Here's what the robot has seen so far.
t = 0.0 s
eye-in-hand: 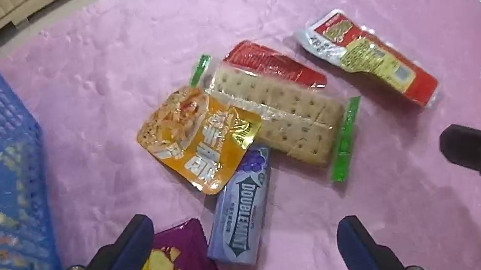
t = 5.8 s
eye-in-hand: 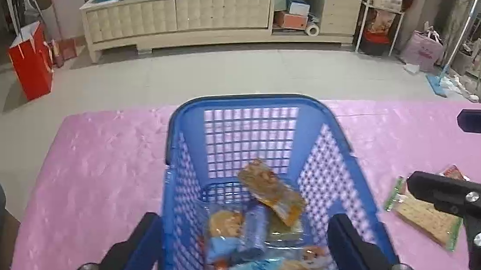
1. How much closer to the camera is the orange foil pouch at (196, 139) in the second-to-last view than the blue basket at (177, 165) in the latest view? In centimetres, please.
6.0 cm
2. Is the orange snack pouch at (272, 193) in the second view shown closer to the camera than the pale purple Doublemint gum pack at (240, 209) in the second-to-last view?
No
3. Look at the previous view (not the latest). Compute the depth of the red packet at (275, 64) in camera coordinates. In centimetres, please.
21.7 cm
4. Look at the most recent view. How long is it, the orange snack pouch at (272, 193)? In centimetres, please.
9.4 cm
